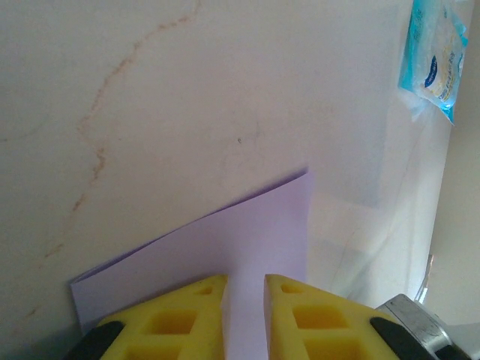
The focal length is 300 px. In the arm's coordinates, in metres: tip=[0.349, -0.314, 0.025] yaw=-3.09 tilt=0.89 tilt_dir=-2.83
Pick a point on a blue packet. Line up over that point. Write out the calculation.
Blue packet: at (432, 64)
Spot straight below the gripper: (225, 279)
Gap right in the picture ≈ 0.220 m
Gap up in the picture ≈ 0.086 m
Picture right, in the arm's axes = (cos(yaw), sin(yaw)) = (cos(-3.09), sin(-3.09)) = (-0.999, -0.052)
Picture up, in the arm's axes = (-sin(yaw), cos(yaw)) = (0.052, -0.999)
Move = gap right · picture right + gap up · picture up = 0.220 · (-0.999, -0.052) + 0.086 · (0.052, -0.999) = (-0.215, -0.097) m
Goal = tip + move = (0.349, -0.314) + (-0.215, -0.097) = (0.134, -0.411) m
Length of the move = √((-0.215)² + (-0.097)²) = 0.236 m
Lined up already (within 0.02 m)? 0.236 ≥ 0.02, so no
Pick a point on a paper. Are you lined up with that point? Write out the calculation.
Paper: at (252, 239)
Spot straight below the gripper: (225, 279)
Gap right in the picture ≈ 0.013 m
Gap up in the picture ≈ 0.009 m
Picture right, in the arm's axes = (cos(yaw), sin(yaw)) = (cos(-3.09), sin(-3.09)) = (-0.999, -0.052)
Picture up, in the arm's axes = (-sin(yaw), cos(yaw)) = (0.052, -0.999)
Move = gap right · picture right + gap up · picture up = 0.013 · (-0.999, -0.052) + 0.009 · (0.052, -0.999) = (-0.013, -0.010) m
Goal = tip + move = (0.349, -0.314) + (-0.013, -0.010) = (0.336, -0.324) m
Length of the move = √((-0.013)² + (-0.010)²) = 0.016 m
Lined up (within 0.02 m)? 0.016 < 0.02, so yes
